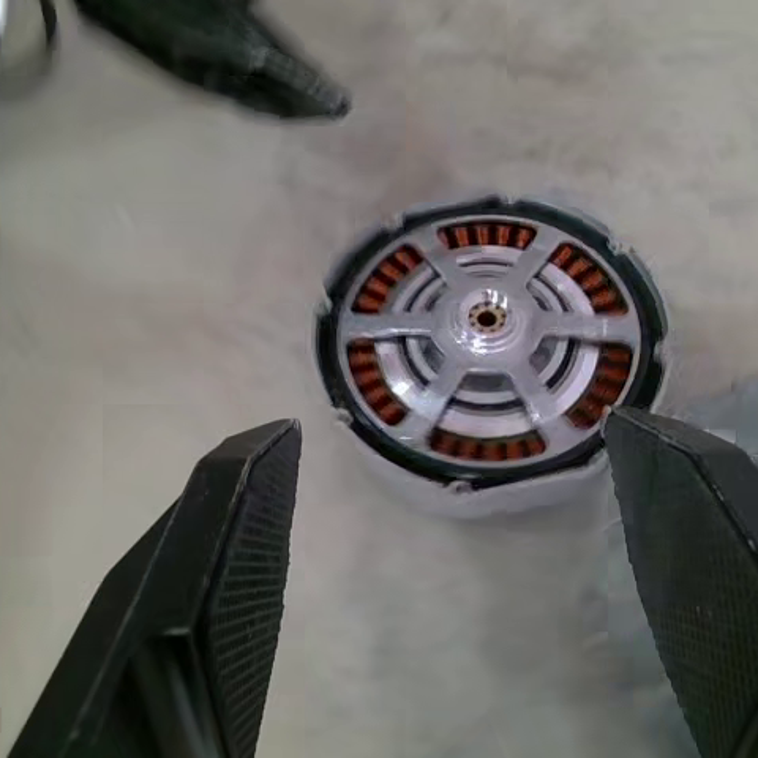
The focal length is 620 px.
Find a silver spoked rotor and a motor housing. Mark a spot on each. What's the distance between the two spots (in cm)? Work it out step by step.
Silver spoked rotor: at (487, 318), depth ~ 17.7 cm
Motor housing: at (632, 371), depth ~ 16.2 cm
Gap across the image ~ 3.9 cm
Depth gap = 17.7 - 16.2 = 1.5 cm
Straight-line distance = sqrt(gap across the image**2 + depth gap**2) = sqrt(3.9**2 + 1.5**2) = 4.2 cm
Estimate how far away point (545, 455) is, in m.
0.157
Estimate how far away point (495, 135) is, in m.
0.245
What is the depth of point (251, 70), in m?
0.140
